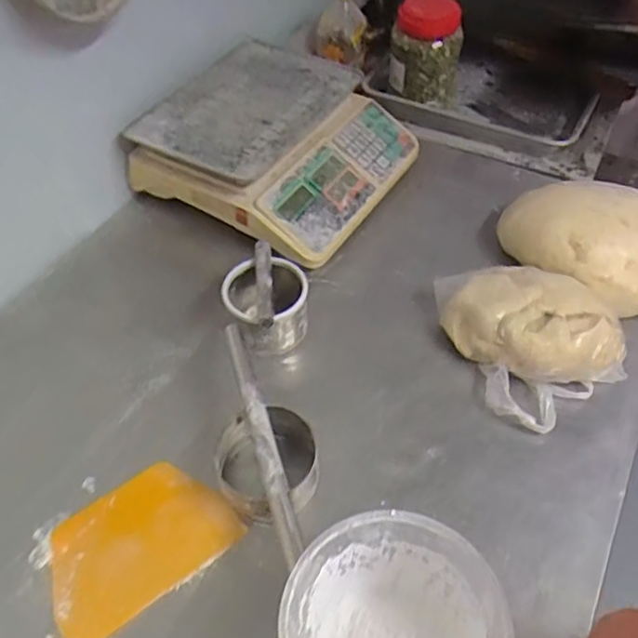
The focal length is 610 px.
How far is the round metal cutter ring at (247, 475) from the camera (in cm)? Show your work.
Endpoints: (267, 406), (267, 524)
True size ≈ 12.7 cm
Apparent size = 524 - 406 = 118 px
Distance = focal length × true size / apparent size = 610 × 12.7 / 118 = 65.7 cm
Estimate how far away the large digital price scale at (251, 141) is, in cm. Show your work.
Endpoints: (165, 98), (384, 197)
True size ≈ 38.9 cm
Apparent size = √((384 - 165)² + (197 - 98)²) = 240 px
Distance = focal length × true size / apparent size = 610 × 38.9 / 240 = 98.9 cm
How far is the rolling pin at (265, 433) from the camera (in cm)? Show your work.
Endpoints: (229, 324), (296, 560)
True size ≈ 25.2 cm
Apparent size = √((296 - 229)² + (560 - 324)²) = 245 px
Distance = focal length × true size / apparent size = 610 × 25.2 / 245 = 62.7 cm
